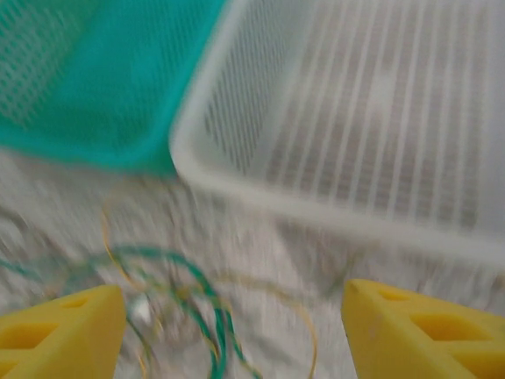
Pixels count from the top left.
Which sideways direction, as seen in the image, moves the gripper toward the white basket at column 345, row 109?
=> right
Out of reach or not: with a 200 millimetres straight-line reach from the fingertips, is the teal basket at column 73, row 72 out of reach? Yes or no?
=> Yes.
